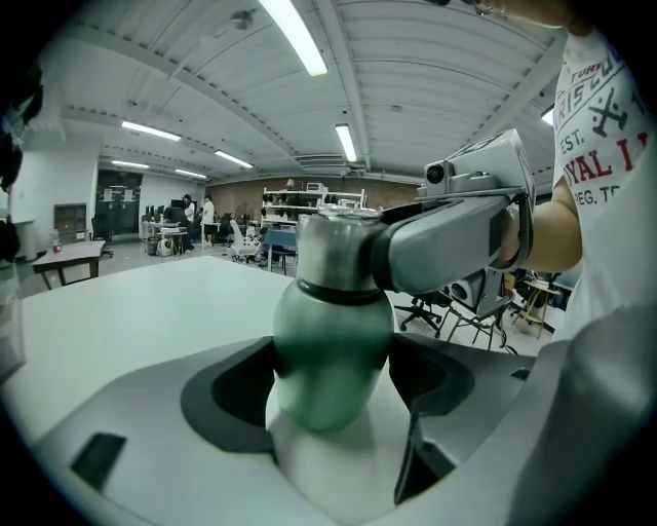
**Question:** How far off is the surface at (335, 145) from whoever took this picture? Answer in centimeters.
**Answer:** 311.4

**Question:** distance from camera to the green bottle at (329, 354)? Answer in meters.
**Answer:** 0.077

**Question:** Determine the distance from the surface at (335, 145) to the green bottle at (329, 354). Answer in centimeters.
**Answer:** 410.0

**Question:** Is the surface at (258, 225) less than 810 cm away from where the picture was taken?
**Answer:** yes

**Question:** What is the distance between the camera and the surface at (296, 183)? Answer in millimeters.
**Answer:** 4263

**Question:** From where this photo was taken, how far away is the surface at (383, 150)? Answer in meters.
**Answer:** 2.991

